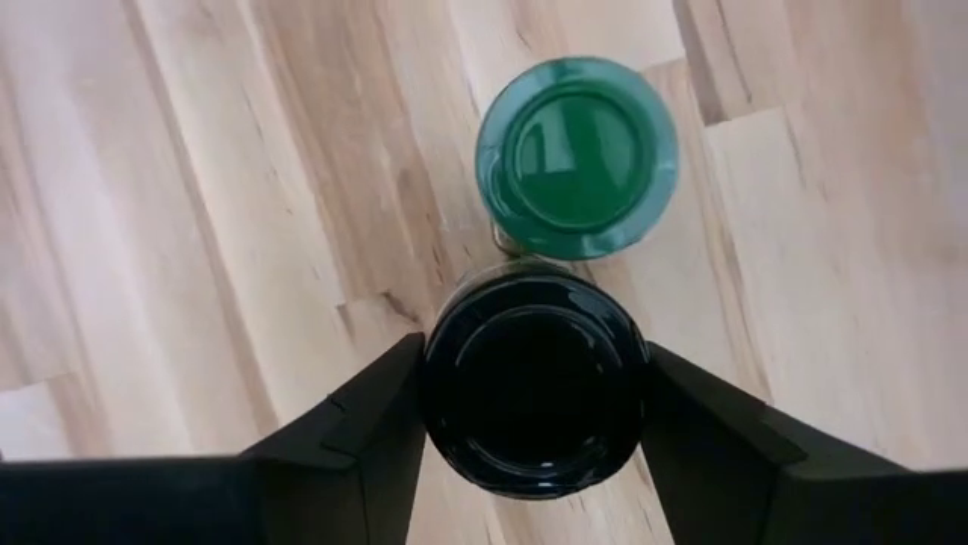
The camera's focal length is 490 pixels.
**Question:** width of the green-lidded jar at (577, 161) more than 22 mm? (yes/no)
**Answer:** Yes

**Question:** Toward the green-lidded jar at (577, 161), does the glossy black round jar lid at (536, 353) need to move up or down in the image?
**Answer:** Up

